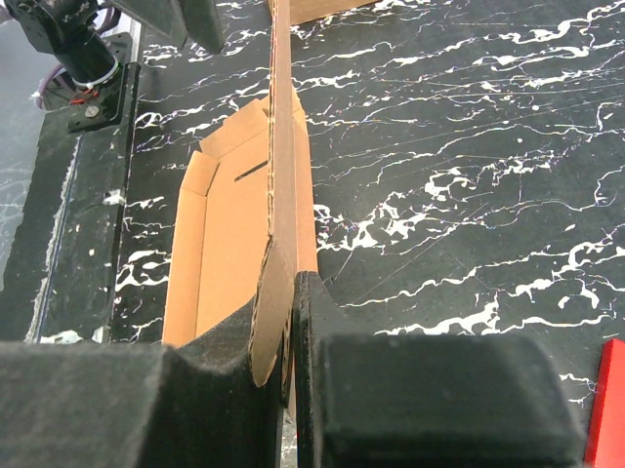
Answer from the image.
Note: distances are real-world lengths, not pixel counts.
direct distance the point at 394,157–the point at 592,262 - 19.3 cm
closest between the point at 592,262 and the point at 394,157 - The point at 592,262
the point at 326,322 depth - 9.3 cm
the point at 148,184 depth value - 42.4 cm
